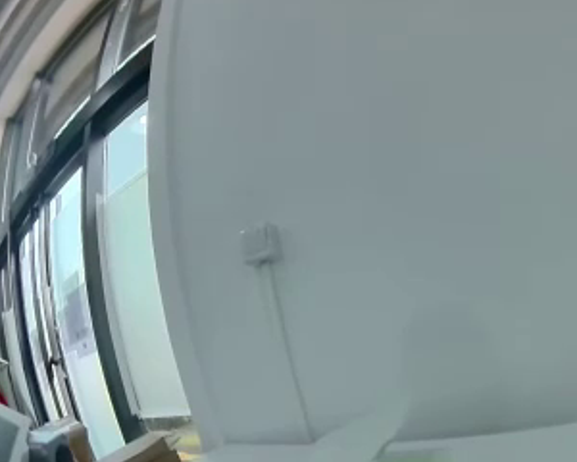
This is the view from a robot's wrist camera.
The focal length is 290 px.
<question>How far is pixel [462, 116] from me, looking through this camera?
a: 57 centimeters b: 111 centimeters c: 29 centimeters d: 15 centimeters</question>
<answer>a</answer>
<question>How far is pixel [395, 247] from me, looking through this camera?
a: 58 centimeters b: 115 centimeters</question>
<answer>a</answer>
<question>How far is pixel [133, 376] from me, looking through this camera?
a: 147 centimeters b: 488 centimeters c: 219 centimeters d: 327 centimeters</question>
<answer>a</answer>
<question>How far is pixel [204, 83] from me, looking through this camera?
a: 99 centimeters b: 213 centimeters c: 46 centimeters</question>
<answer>a</answer>
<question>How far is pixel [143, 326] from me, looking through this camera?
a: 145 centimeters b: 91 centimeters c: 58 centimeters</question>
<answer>a</answer>
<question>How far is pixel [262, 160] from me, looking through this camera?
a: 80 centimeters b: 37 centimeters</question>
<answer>a</answer>
